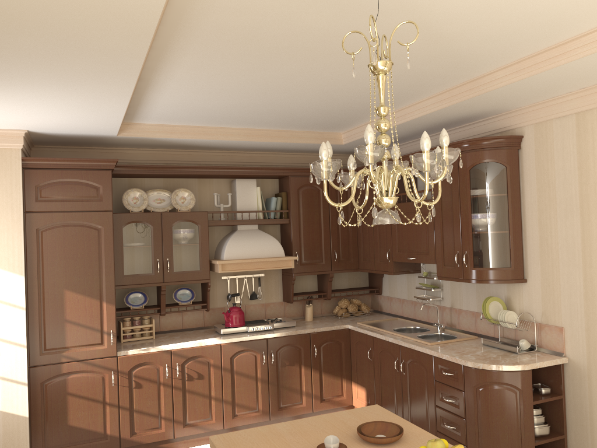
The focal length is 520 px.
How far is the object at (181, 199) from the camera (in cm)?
459.2
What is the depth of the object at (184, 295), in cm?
462.6
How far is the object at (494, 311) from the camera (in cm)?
371.0
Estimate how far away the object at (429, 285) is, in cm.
448.3
